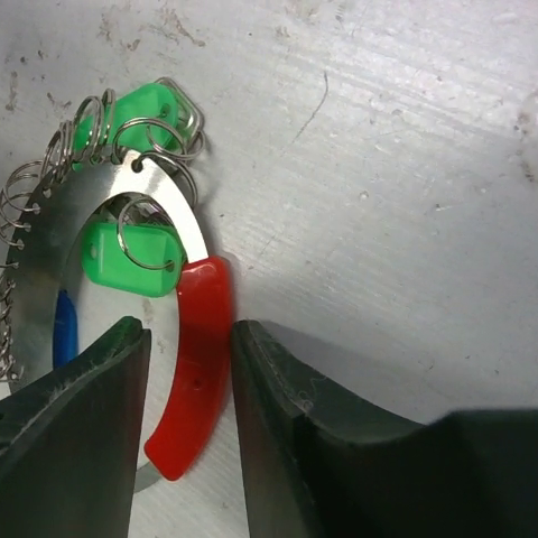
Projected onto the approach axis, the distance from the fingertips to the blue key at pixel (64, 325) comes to 2.2 centimetres.
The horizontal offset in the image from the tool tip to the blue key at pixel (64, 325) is 4.9 centimetres to the left.
